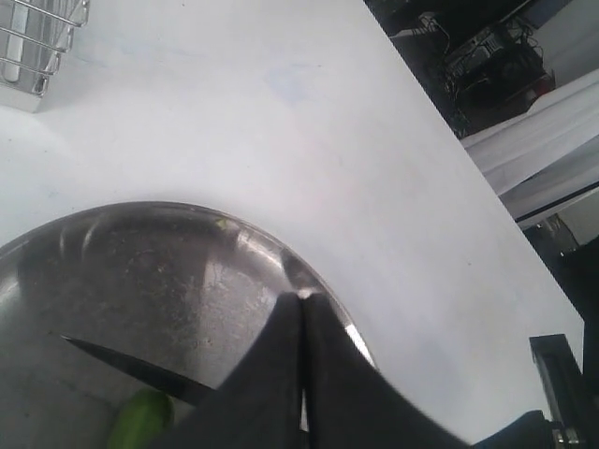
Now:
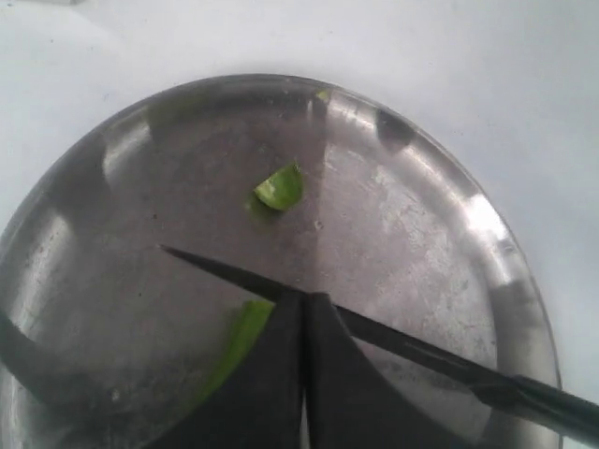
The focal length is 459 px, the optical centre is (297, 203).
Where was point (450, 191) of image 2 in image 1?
hidden
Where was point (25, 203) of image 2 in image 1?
out of view
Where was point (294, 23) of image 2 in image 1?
[199, 158]
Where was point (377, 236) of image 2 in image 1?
hidden
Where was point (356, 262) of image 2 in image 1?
hidden
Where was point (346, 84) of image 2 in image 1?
[241, 214]
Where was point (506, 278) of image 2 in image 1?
hidden
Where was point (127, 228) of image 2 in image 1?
[21, 342]
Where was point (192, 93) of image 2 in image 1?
[103, 214]
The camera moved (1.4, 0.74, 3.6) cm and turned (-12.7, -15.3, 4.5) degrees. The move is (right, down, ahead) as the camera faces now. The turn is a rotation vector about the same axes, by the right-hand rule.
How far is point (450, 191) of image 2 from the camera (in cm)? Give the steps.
Same point in image 1: hidden, so can't triangulate
Depth ≈ 26.3 cm
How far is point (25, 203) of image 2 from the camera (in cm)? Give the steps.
Same point in image 1: out of view, so can't triangulate
Depth ≈ 16.9 cm
